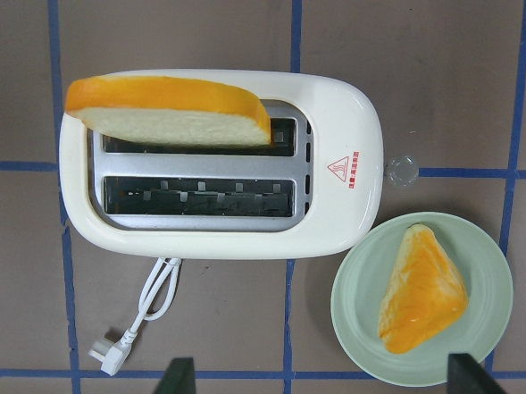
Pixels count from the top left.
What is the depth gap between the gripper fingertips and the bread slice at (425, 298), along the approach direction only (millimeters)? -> 257
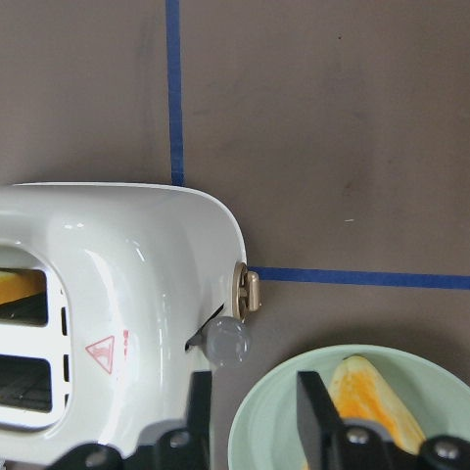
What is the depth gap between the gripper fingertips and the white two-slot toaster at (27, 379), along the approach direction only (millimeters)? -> 77
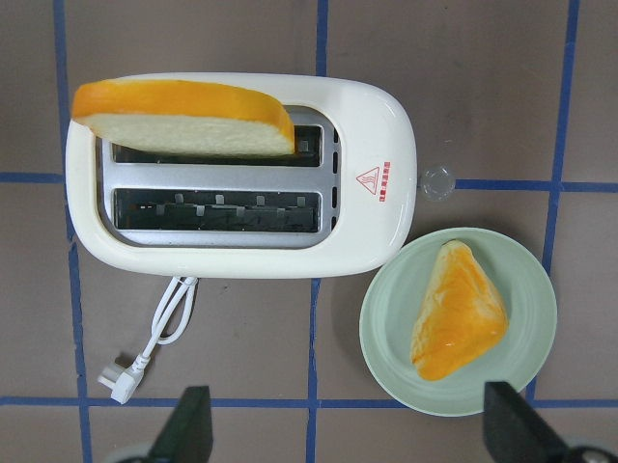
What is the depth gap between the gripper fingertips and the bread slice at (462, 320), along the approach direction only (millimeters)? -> 256
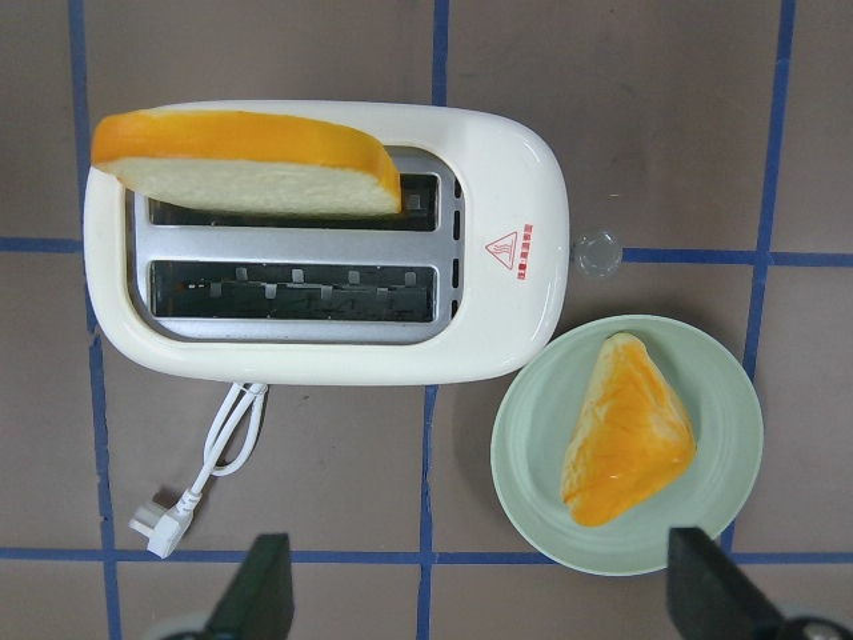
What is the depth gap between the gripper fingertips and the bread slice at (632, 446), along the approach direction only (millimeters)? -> 257
